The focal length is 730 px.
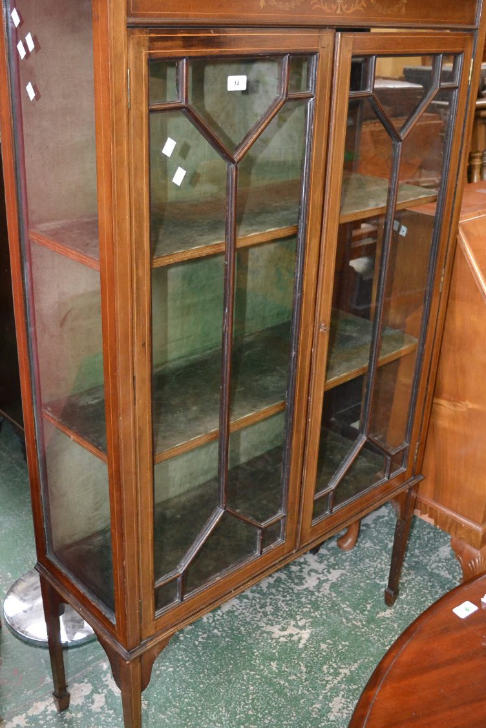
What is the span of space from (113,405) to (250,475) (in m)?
0.51

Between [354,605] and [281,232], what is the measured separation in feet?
4.17

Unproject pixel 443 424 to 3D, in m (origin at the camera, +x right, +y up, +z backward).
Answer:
(0.59, -0.18, -2.17)

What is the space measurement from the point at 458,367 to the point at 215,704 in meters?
1.11

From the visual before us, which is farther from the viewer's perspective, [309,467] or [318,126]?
[309,467]

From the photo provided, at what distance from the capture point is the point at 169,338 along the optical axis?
1.51m

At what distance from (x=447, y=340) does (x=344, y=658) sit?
3.03 ft

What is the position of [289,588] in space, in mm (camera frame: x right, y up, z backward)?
(143, -688, -2256)

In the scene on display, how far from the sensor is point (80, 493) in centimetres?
156

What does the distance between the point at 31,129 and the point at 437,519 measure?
165 cm

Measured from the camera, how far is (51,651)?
178cm

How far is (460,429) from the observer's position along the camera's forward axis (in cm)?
212

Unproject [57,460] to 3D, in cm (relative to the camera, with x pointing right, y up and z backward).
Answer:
(-40, -21, -157)

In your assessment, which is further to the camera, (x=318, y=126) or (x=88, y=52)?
(x=318, y=126)

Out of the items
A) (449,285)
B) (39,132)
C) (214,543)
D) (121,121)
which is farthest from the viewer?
(449,285)

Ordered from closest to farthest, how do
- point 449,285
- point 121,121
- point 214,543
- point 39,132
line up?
point 121,121 → point 39,132 → point 214,543 → point 449,285

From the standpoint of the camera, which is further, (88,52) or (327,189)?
(327,189)

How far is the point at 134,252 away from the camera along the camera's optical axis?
1.16 m

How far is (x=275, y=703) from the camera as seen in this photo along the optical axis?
1.88 m

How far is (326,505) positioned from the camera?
185 cm

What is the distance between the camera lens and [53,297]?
143 centimetres

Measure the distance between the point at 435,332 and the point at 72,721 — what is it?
1.35 meters

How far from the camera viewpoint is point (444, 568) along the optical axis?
241cm
